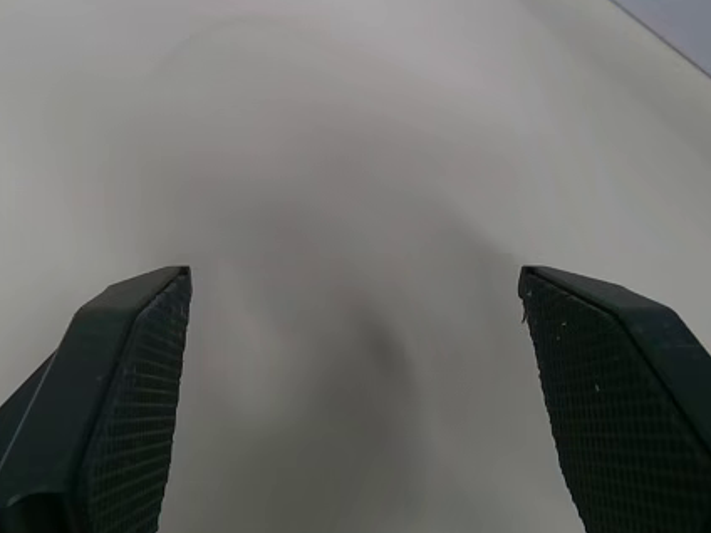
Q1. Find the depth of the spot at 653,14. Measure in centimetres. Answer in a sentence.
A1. From where the picture was taken, the spot at 653,14 is about 16.2 cm away.

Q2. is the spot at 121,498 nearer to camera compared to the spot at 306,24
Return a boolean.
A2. True

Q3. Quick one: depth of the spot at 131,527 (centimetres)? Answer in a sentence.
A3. The camera sees the spot at 131,527 at a depth of 7.0 cm.

